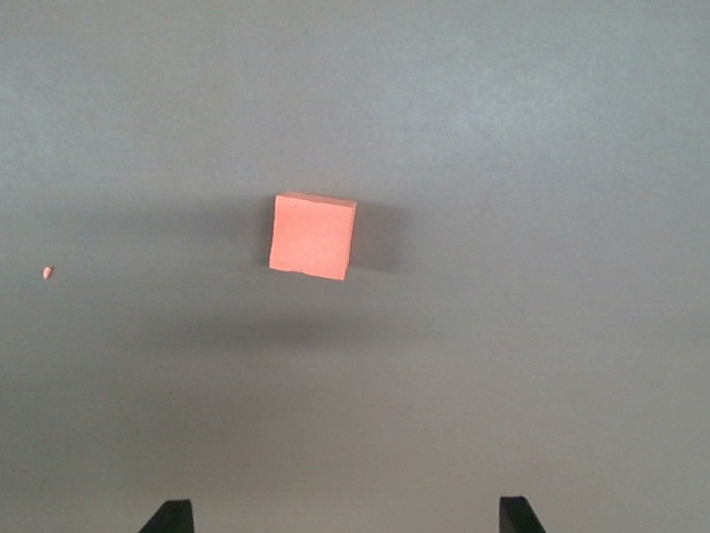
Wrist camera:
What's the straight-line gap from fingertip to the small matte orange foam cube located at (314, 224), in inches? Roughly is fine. about 11 in
